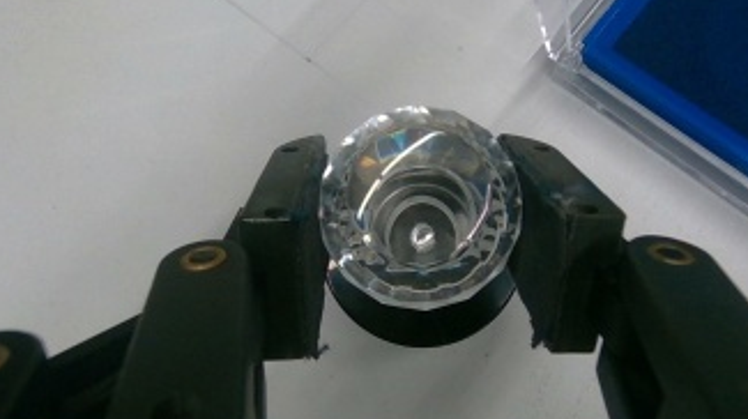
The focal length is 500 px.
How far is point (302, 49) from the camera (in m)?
0.166
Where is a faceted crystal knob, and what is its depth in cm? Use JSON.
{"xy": [422, 201], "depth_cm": 9.2}
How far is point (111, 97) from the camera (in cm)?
16.7
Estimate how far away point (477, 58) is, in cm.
16.1
